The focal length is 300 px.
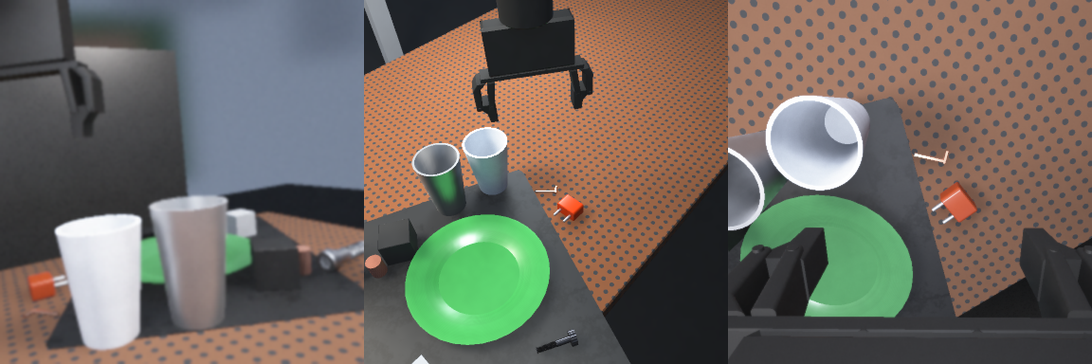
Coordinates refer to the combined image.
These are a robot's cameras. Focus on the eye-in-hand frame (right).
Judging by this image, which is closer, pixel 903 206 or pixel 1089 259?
pixel 1089 259

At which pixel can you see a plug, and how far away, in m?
(957, 203), 0.307 m

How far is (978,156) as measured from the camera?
1.018 feet

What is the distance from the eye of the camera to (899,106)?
0.30 m

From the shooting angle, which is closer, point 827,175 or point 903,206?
point 827,175

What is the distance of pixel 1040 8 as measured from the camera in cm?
26.1

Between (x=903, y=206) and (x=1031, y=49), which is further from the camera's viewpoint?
(x=903, y=206)

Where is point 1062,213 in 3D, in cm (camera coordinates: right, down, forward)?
(16.9, 3.5, 32.9)

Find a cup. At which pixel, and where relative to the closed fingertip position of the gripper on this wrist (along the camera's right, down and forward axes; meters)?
[818,139], offset (-0.091, -0.072, 0.127)

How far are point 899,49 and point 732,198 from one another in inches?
7.69

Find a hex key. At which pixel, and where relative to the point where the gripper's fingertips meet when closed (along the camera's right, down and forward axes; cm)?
[934,157], offset (1.8, -5.8, 15.4)

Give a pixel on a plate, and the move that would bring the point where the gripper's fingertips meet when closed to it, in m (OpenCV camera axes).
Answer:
(853, 250), offset (-0.072, 0.046, 0.196)

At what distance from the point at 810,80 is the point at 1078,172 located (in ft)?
0.94

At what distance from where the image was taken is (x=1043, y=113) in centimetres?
29.2

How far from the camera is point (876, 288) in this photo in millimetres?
366

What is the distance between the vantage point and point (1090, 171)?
0.31 meters

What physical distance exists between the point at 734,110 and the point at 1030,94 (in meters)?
0.29

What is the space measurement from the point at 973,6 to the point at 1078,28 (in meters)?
0.10

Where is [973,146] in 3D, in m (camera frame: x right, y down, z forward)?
(0.065, -0.036, 0.307)

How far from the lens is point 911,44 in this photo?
0.28 meters

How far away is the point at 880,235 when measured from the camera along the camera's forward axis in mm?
333
